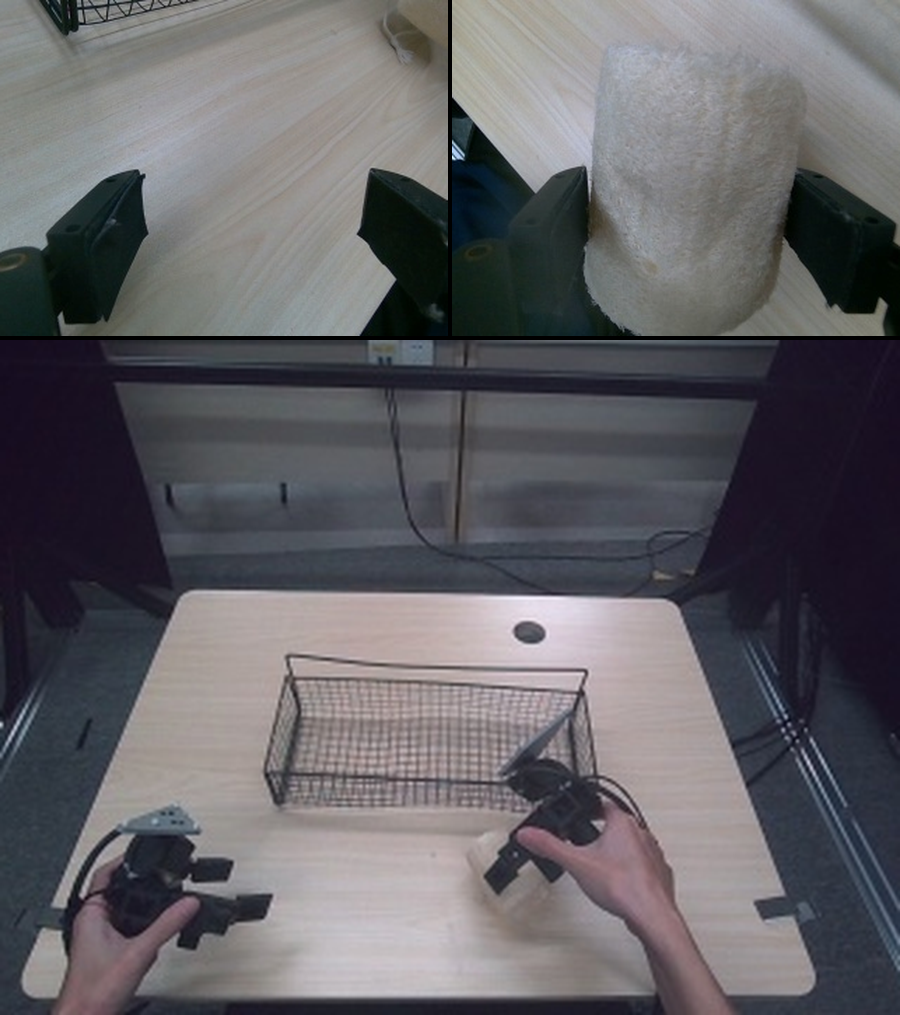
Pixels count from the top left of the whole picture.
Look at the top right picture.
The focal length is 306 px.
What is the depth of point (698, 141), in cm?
6.9
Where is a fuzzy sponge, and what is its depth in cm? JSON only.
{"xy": [690, 210], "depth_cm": 7.4}
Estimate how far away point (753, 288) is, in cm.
8.3
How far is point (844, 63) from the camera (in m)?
0.118
